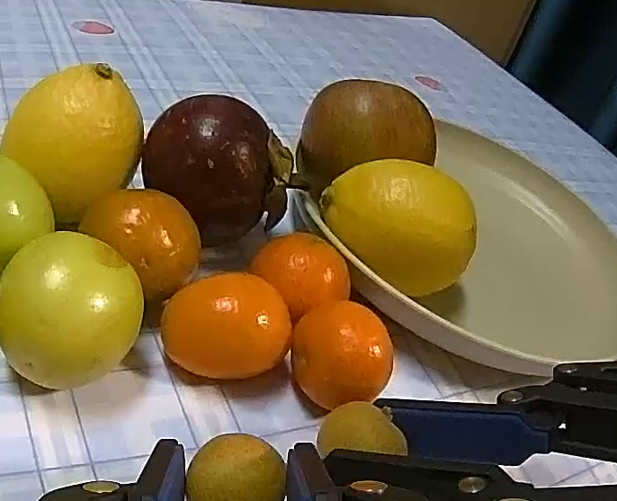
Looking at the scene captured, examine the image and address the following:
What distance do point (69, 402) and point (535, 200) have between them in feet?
0.959

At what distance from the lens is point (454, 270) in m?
0.268

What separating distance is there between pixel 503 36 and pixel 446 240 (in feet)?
1.848

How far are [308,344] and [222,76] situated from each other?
245 millimetres

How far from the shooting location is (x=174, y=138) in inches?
9.45

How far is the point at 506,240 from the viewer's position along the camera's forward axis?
0.349 meters

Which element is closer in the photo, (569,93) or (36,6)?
(36,6)

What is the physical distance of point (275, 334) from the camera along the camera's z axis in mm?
215

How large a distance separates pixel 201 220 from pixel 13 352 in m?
0.089

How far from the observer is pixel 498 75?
0.625m

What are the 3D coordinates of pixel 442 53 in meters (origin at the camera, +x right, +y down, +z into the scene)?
(0.130, -0.187, 0.614)

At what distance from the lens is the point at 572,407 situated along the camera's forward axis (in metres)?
0.189

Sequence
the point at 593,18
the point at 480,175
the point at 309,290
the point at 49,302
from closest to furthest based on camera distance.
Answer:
the point at 49,302 < the point at 309,290 < the point at 480,175 < the point at 593,18

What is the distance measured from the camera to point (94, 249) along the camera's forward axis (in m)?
0.190

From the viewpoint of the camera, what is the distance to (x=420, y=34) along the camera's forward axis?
652 mm

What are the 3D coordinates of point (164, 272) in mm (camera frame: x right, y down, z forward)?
(-47, 7, 218)

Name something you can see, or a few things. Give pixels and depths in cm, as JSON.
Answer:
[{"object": "lemon", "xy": [74, 140], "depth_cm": 22.5}, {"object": "dark purple fruit", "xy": [218, 167], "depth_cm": 23.8}, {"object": "brown apple", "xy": [366, 127], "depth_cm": 28.5}, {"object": "small brownish-yellow round fruit", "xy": [236, 484], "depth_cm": 13.2}, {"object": "beige plate", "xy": [541, 266], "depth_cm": 34.3}]

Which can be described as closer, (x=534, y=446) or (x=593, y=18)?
(x=534, y=446)
